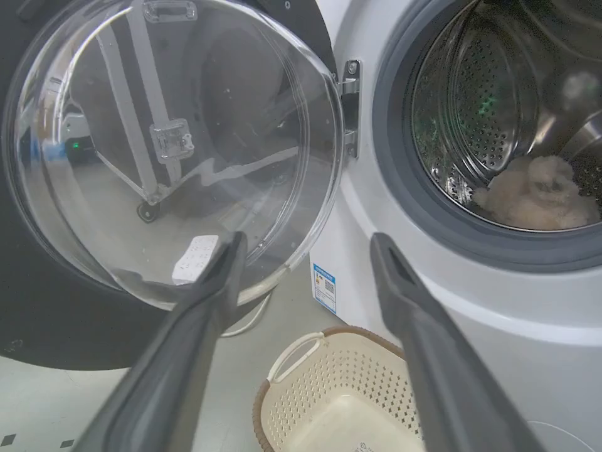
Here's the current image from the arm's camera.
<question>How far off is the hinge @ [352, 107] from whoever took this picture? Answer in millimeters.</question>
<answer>470</answer>
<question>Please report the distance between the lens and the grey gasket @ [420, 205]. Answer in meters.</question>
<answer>0.445</answer>
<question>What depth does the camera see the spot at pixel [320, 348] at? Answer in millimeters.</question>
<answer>507</answer>
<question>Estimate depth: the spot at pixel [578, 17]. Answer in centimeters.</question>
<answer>49.2</answer>
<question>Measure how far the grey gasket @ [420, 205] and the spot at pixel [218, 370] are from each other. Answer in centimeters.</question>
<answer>51.8</answer>
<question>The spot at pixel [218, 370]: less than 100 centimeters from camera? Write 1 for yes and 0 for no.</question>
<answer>1</answer>
